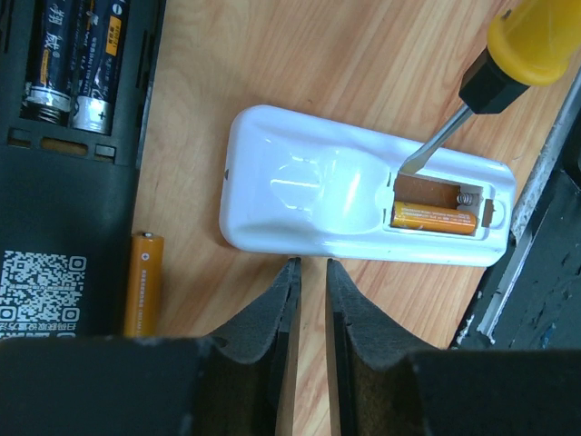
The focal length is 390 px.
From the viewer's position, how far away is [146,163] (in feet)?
0.43

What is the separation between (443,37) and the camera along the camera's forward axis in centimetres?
17.1

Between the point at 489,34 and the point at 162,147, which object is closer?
the point at 489,34

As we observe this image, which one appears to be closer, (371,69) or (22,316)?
(22,316)

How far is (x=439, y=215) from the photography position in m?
0.15

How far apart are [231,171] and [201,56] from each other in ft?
0.14

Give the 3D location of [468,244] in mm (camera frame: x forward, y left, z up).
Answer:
(161, -76, -11)

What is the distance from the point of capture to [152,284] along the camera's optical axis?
4.98 inches

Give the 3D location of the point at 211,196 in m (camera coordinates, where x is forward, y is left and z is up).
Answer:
(0.139, 0.027, 0.007)

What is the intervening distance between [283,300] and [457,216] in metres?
0.09

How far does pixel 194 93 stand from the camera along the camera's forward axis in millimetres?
134

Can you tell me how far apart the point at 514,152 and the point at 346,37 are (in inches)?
4.31

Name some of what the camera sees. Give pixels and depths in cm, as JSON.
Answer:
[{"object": "loose orange battery", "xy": [142, 283], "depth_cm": 12.5}, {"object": "white remote control", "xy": [315, 204], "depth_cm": 13.3}, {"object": "black remote", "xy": [43, 227], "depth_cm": 10.8}]

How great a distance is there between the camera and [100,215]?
0.374ft

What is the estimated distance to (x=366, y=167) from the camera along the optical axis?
5.43 inches

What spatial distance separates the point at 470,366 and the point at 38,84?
12.0 centimetres

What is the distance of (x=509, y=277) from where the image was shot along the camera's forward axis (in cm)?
20.1

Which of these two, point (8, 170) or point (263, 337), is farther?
point (8, 170)
